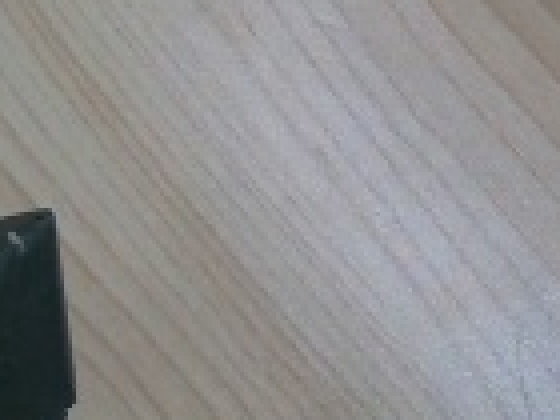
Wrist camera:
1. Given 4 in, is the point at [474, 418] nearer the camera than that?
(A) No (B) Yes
A
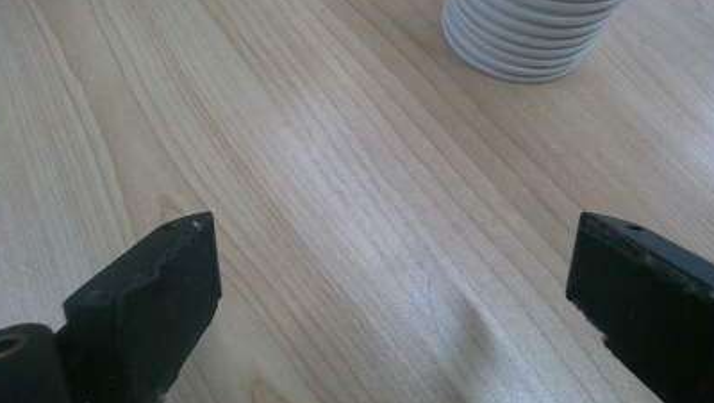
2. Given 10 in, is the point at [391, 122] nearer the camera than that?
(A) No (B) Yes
B
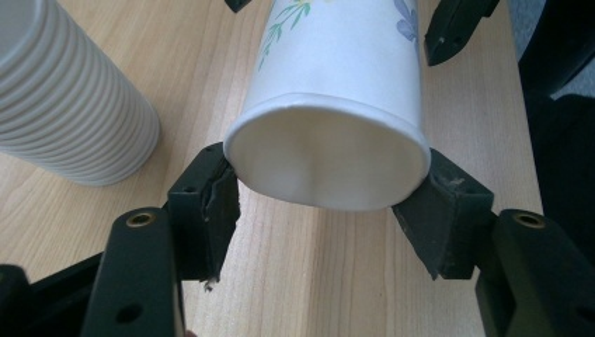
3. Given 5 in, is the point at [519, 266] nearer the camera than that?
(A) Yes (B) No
A
